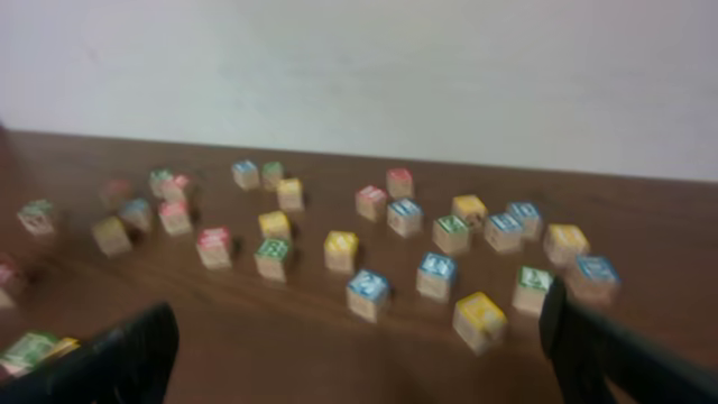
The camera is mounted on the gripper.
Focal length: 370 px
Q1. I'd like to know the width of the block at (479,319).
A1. 4.1cm

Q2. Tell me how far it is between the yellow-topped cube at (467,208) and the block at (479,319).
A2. 16.5cm

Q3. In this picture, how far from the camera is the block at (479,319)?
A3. 30.1cm

